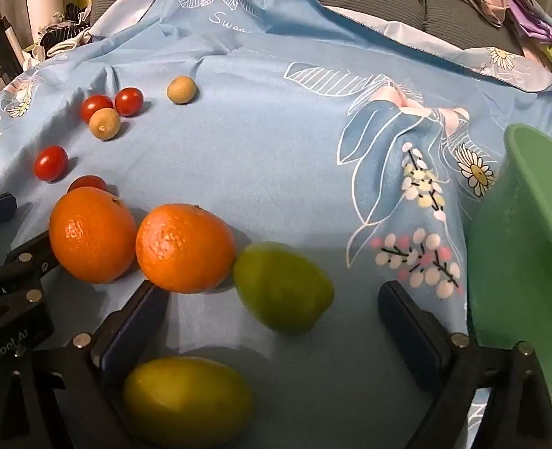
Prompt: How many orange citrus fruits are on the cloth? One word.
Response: Two

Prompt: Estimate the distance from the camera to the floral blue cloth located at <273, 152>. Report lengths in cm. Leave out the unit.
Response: 17.9

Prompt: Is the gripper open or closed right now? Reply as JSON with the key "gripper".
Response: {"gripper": "open"}

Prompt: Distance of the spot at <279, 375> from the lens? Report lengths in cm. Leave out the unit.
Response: 9.5

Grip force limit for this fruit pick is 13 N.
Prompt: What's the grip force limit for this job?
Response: The grip force limit is 13 N.

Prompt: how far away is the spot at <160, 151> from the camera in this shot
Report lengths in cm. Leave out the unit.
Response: 17.3

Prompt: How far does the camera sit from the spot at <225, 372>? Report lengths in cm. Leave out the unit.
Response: 7.5

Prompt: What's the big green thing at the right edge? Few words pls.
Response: a green plastic container

